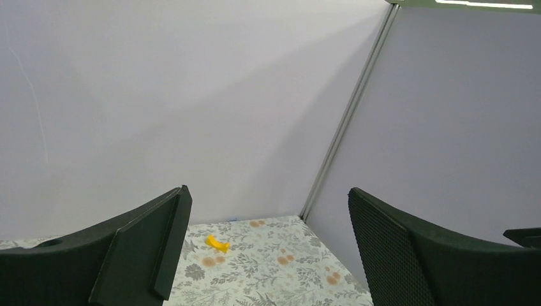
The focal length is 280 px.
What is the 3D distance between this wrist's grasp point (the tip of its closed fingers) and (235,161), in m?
0.806

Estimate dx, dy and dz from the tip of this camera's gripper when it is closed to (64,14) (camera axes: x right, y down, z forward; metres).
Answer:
(-0.410, -0.299, 0.389)

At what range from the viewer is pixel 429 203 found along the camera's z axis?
870mm

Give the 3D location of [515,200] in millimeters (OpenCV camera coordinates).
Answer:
(625, 114, 697)

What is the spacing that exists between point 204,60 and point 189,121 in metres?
0.177

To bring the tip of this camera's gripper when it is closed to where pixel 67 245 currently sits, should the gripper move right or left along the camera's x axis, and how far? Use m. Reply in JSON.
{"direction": "left", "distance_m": 0.049}

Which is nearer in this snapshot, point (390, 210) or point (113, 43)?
point (390, 210)

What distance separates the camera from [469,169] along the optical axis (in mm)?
780

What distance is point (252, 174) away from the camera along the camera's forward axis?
1.019 m

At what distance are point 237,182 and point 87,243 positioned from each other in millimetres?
934

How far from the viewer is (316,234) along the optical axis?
4.075 feet

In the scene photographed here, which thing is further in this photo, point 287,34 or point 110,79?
point 287,34

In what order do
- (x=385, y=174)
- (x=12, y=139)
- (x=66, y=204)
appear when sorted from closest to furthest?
(x=12, y=139)
(x=66, y=204)
(x=385, y=174)

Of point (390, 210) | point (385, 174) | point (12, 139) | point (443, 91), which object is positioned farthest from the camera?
point (385, 174)

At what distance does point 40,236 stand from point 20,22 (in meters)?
0.535

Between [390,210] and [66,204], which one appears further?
[66,204]

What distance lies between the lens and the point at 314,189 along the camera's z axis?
124.6 centimetres

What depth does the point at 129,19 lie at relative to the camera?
595 mm

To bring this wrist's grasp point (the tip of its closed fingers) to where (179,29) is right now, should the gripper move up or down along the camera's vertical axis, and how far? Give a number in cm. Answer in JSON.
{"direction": "up", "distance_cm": 32.4}

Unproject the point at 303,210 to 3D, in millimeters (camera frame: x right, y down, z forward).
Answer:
(149, 255, 1296)

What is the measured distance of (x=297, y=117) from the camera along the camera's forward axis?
0.996 metres

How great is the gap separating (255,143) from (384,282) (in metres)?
0.864

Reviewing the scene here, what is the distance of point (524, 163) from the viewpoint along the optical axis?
0.682 m

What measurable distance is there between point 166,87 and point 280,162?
20.05 inches

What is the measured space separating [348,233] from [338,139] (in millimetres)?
386

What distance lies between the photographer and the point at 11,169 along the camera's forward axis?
0.621 meters

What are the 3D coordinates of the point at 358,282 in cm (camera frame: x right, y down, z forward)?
(31.2, 45.5, 97.8)
